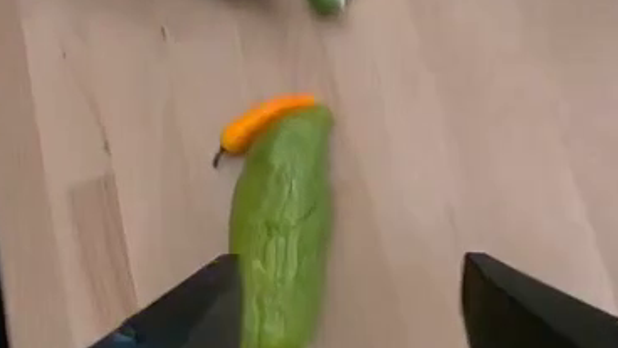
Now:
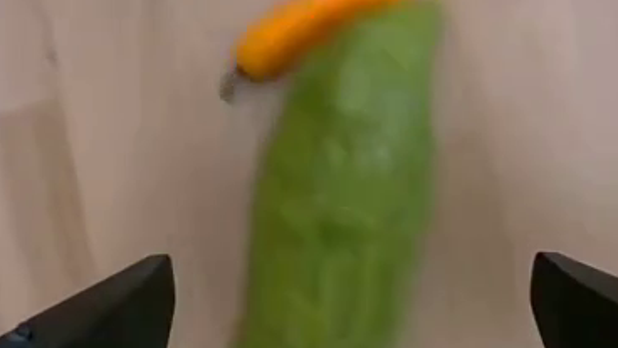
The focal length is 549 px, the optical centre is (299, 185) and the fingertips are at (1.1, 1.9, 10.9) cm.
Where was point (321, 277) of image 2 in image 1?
[267, 251]
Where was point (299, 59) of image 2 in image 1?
[253, 141]
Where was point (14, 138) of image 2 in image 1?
[81, 203]
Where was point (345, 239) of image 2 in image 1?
[279, 230]
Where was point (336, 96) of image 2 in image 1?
[272, 158]
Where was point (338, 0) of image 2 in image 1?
[274, 109]
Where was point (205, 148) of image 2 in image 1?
[202, 197]
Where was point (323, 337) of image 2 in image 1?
[269, 283]
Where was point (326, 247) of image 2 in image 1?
[269, 236]
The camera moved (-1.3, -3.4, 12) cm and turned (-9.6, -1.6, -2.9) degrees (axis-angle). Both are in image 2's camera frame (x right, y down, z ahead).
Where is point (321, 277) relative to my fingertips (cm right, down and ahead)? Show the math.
In image 1: (267, 251)
Lens distortion: small
Without the rotation = (267, 251) rotated by (9.6, 1.6, 2.9) degrees = (282, 157)
Shift in y = 157 - 277 = -120 px
Pixels from centre = 157 - 185 = -28 px
Depth = (focal length × move down - pixels from centre × move ahead) / shift = (549 × (-3.4) - (-28) × 12) / (-120) = (-1866.6 - (-336)) / (-120) = -1530.6 / (-120) = 12.8 cm
Right of the camera = (x - centre x) × depth / focal length = (321 - 299) × 12.8 / 549 = 0.5 cm
Down from the camera = (y - centre y) × depth / focal length = (277 - 185) × 12.8 / 549 = 2.1 cm
From the fingertips = (right, down, depth) - fingertips = (0.5, 2.1, 12.8) - (1.1, 1.9, 10.9) = (-0.6, 0.2, 1.9) cm
Would closing now pinch that exact spot? no
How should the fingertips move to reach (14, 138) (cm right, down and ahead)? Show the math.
In image 1: (81, 203)
Lens distortion: small
Without the rotation = (81, 203) rotated by (9.6, 1.6, 2.9) degrees = (98, 100)
Shift in x = 98 - 14 = 84 px
Pixels from centre = 98 - 299 = -201 px
Depth = (focal length × move right - pixels from centre × move ahead) / shift = (549 × (-1.3) - (-201) × 12) / 84 = (-713.7 - (-2412)) / 84 = 1698.3 / 84 = 20.2 cm
Right of the camera = (x - centre x) × depth / focal length = (14 - 299) × 20.2 / 549 = -10.5 cm
Down from the camera = (y - centre y) × depth / focal length = (138 - 185) × 20.2 / 549 = -1.7 cm
From the fingertips = (right, down, depth) - fingertips = (-10.5, -1.7, 20.2) - (1.1, 1.9, 10.9) = (-11.6, -3.6, 9.3) cm
Would closing now pinch that exact spot? no
